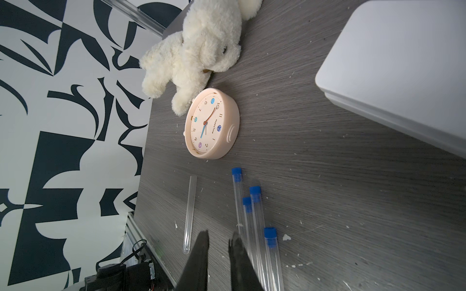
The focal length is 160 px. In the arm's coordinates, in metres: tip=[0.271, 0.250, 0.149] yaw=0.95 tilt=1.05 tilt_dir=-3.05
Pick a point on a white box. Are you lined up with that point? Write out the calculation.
White box: pixel (403, 75)
Where the gripper would land, going straight down: (317, 217)
Gap right in the picture ≈ 0.085 m
Gap up in the picture ≈ 0.096 m
Picture right, in the arm's axes = (cos(yaw), sin(yaw)) = (cos(0.95), sin(0.95)) = (0.582, 0.813)
Picture up, in the arm's axes = (-sin(yaw), cos(yaw)) = (-0.813, 0.582)
Move = gap right × picture right + gap up × picture up = 0.085 × (0.582, 0.813) + 0.096 × (-0.813, 0.582) = (-0.029, 0.125) m
New position = tip + move = (0.271, 0.250) + (-0.029, 0.125) = (0.242, 0.375) m
Distance to move = √((-0.029)² + 0.125²) = 0.128 m
Lined up (within 0.02 m)? 0.128 ≥ 0.02, so no
